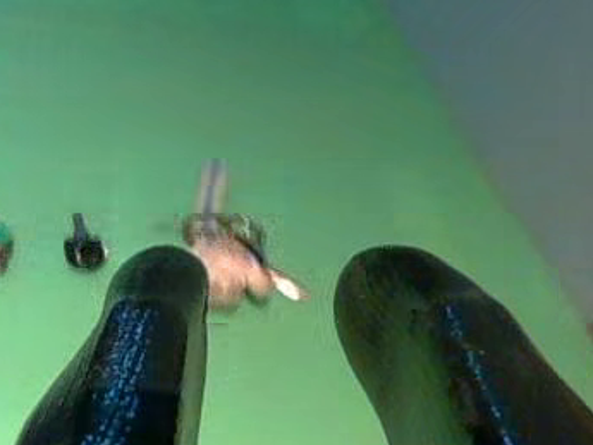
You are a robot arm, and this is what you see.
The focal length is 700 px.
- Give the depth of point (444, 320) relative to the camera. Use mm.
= 77
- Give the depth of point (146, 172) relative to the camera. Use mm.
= 382
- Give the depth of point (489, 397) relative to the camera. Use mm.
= 67
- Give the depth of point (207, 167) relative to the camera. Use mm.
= 400
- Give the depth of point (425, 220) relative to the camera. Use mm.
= 436
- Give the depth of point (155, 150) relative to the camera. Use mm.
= 396
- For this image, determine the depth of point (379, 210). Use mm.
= 426
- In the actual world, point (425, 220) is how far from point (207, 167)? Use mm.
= 139
